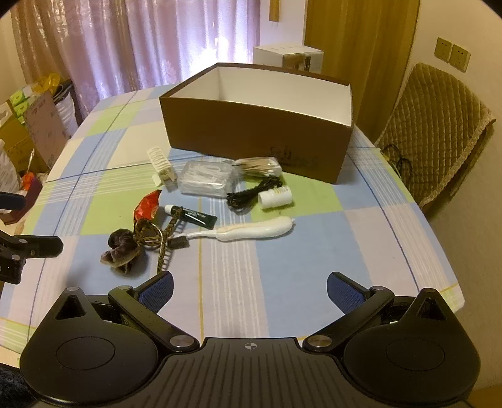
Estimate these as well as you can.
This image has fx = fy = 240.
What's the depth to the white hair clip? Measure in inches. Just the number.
14.3
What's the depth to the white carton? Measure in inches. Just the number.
20.6
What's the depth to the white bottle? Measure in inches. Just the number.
13.4
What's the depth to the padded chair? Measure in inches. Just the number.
23.7
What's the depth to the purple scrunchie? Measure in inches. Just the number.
10.3
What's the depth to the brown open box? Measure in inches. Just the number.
14.5
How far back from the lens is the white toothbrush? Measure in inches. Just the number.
12.5
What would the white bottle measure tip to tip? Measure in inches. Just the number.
2.1
